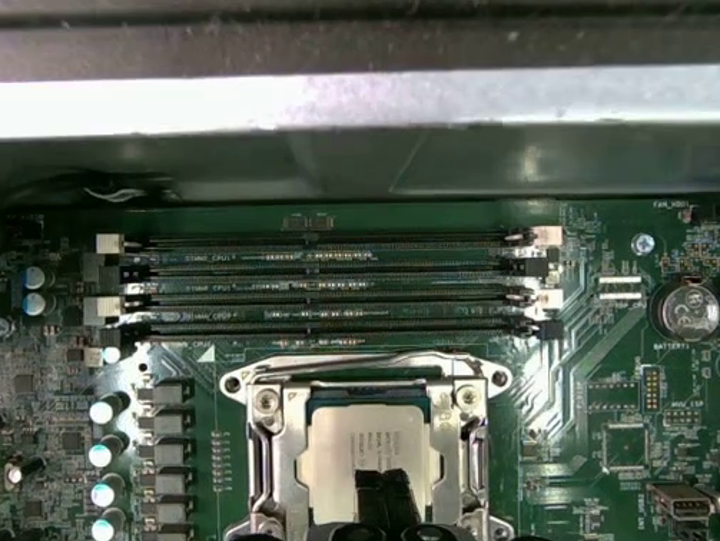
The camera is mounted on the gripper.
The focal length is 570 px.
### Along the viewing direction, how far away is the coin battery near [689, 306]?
200 mm

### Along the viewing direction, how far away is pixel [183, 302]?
198 mm

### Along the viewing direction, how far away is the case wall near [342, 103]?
52 mm

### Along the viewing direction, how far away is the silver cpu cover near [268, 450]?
196 mm

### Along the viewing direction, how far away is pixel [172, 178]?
172 mm

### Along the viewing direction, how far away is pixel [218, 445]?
200 mm

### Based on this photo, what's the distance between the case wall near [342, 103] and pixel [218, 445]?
175 mm

